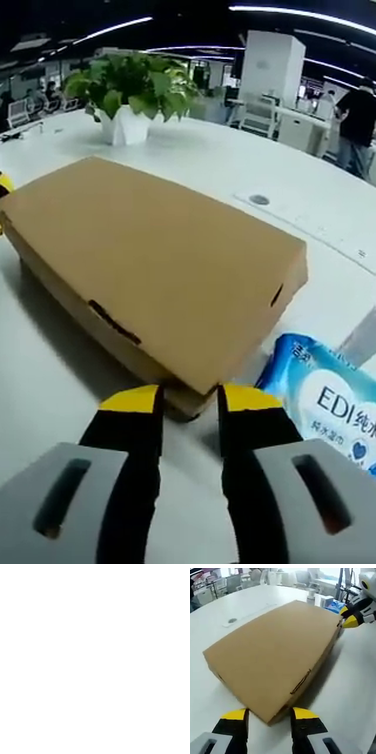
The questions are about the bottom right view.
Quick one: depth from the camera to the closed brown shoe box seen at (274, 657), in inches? 5.3 in
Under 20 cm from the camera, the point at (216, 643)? yes
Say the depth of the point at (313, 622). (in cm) 20.0 cm
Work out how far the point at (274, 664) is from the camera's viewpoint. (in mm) 128 mm
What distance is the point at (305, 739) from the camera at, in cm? 5.9 cm
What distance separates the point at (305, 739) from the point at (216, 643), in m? 0.176 m
